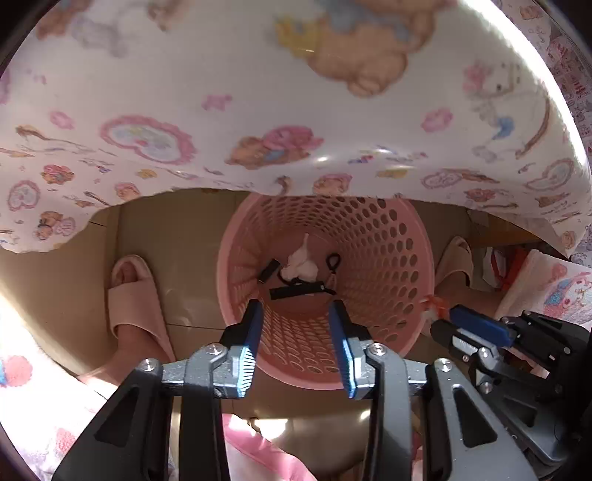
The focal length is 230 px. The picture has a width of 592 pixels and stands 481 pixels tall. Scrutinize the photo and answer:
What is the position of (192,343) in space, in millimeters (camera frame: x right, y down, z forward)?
(-204, 194, 397)

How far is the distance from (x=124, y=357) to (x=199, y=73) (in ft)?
1.265

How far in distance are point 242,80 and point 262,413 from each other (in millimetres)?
565

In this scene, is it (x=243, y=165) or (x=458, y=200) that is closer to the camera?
(x=243, y=165)

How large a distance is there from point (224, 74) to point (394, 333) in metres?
0.309

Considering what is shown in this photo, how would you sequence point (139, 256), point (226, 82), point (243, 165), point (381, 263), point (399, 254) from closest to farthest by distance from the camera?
point (226, 82) → point (243, 165) → point (399, 254) → point (381, 263) → point (139, 256)

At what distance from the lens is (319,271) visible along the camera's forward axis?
0.444 meters

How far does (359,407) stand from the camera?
18.16 inches

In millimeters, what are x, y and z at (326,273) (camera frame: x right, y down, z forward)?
(64, 52, 445)

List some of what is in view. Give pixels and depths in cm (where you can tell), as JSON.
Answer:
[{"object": "black strip", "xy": [296, 291], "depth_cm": 42.8}, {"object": "orange-and-white wrapper", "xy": [431, 303]}, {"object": "pink perforated basket", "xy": [389, 259], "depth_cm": 31.6}, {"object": "bear-printed tablecloth", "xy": [259, 111], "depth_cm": 4.8}]

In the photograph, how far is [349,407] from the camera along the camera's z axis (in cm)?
45.6

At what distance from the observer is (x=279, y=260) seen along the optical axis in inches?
16.89

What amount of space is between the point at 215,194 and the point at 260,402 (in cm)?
45.9

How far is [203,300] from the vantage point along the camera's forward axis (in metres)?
0.409

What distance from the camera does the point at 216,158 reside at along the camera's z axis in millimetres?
71

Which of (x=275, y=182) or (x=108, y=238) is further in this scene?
(x=108, y=238)

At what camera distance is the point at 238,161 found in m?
0.077

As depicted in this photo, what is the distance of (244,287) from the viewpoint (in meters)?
0.282
